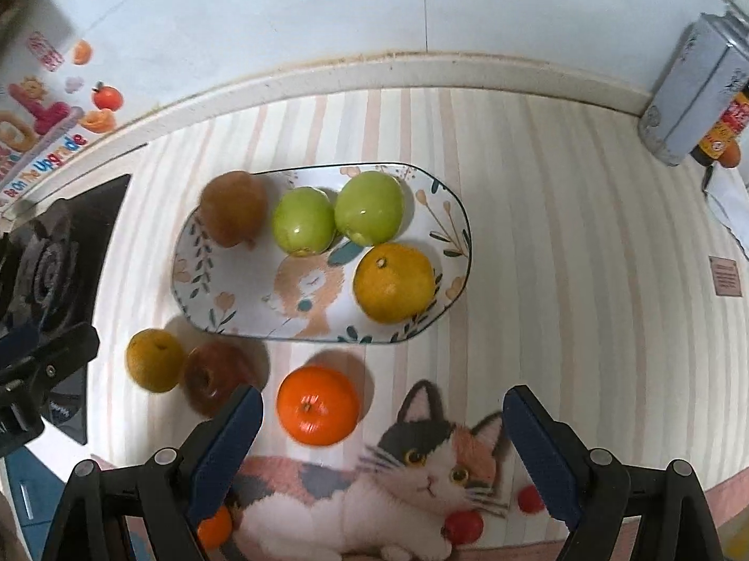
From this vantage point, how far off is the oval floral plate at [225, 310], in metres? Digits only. 0.276
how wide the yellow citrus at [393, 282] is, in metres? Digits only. 0.057
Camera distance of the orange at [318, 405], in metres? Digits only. 0.211
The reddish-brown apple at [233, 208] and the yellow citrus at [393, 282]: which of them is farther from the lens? reddish-brown apple
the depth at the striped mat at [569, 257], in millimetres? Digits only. 261
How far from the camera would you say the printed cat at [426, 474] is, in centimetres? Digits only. 23.3
